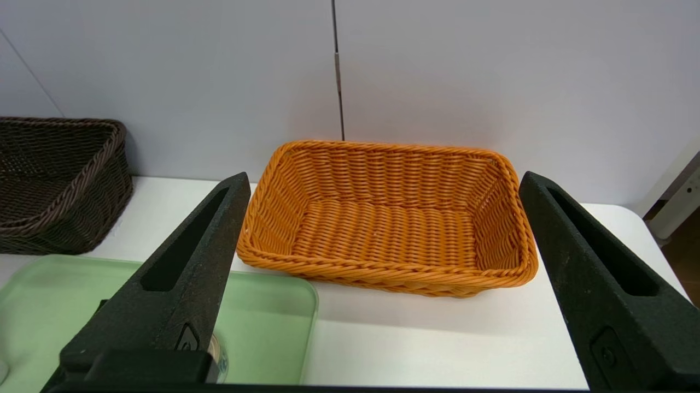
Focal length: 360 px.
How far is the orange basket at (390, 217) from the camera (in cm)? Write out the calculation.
True size ≈ 18.2 cm
Opposite edges: (385, 290), (393, 144)
Apparent size = √((393 - 385)² + (290 - 144)²) = 146 px
Distance from the camera = focal length × true size / apparent size = 360 × 18.2 / 146 = 44.9 cm
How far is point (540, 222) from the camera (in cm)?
10.5
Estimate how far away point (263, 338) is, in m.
0.38
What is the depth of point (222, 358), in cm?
34.8
